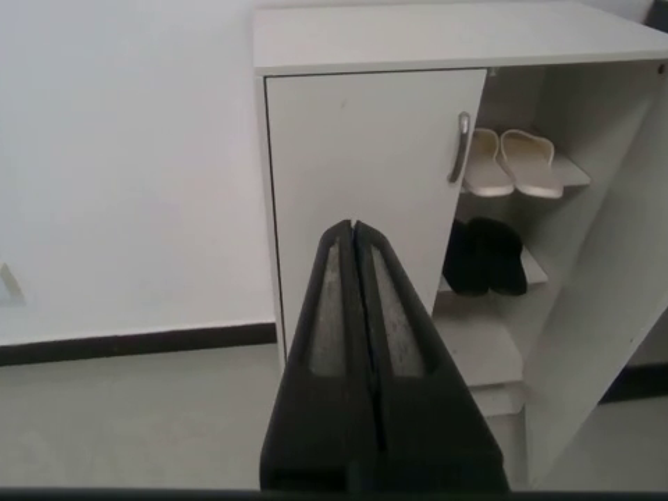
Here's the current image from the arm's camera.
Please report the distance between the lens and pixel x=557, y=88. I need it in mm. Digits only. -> 733
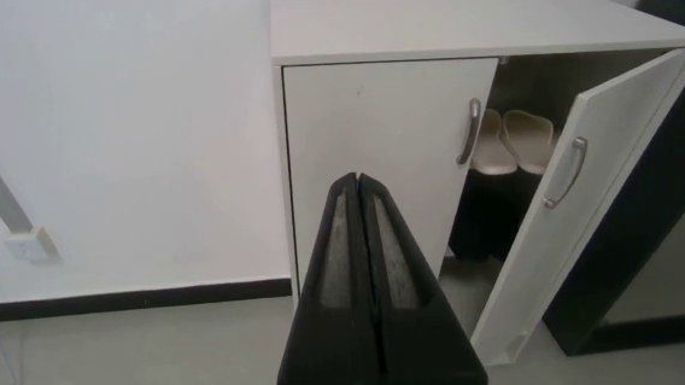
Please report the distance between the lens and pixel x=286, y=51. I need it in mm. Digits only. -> 384
